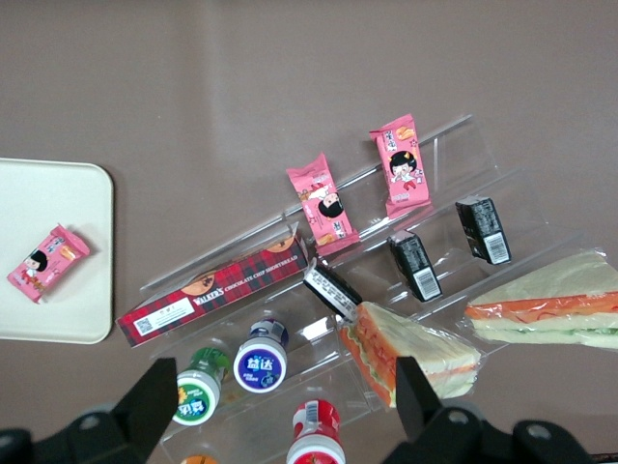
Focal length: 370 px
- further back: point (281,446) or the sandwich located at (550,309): Point (281,446)
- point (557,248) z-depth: 21 inches
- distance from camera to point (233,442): 22 inches
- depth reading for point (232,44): 20 inches
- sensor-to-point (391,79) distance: 20 inches
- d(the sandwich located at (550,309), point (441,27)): 16 inches
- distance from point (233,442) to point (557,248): 22 inches
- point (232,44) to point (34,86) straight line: 11 inches
